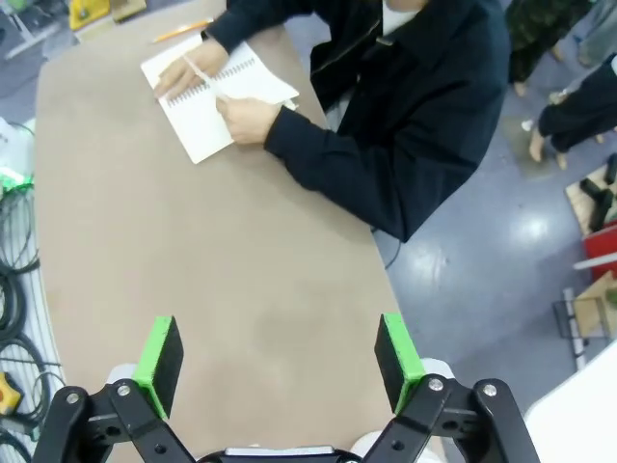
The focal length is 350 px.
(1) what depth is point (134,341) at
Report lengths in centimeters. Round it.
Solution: ~51 cm
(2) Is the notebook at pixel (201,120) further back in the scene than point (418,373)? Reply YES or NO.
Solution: YES
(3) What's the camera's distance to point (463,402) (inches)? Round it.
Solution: ~4 in
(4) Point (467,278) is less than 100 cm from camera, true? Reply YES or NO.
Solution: NO
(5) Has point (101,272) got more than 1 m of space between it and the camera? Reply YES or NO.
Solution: NO
